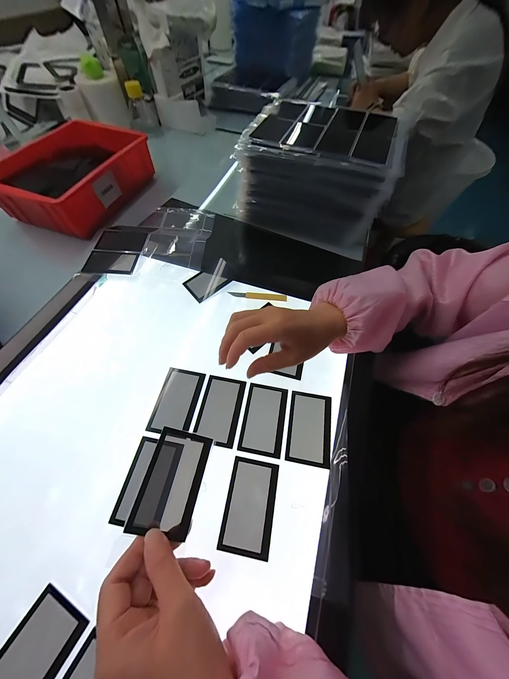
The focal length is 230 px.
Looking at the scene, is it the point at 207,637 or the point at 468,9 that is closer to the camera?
the point at 207,637

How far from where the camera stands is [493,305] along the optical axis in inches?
9.90

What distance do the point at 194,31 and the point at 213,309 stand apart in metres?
0.965

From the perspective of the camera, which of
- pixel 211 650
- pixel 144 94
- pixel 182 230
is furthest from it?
pixel 144 94

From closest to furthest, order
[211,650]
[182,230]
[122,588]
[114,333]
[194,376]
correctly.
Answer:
1. [211,650]
2. [122,588]
3. [194,376]
4. [114,333]
5. [182,230]

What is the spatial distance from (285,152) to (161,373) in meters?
0.400

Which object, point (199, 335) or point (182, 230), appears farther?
point (182, 230)

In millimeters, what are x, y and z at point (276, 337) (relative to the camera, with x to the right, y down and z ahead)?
(23, -3, 240)

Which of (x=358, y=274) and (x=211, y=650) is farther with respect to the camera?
(x=358, y=274)

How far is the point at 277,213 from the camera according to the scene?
1.488ft

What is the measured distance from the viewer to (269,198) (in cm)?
43.4

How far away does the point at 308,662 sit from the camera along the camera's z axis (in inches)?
6.71

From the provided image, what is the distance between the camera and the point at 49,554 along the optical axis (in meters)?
0.225

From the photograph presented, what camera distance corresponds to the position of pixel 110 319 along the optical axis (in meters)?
0.361

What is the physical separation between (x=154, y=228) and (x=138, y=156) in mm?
191

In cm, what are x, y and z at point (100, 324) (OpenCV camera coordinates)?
(-24.0, -2.3, 35.5)

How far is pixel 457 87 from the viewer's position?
2.260 ft

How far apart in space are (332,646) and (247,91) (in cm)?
123.4

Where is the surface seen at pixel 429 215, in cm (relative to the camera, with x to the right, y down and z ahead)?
(90.4, -64.1, 117.9)

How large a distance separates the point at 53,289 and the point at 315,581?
69.4 cm

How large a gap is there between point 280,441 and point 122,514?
0.185 m

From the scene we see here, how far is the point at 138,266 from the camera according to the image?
40.2cm

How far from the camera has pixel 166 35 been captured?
609mm
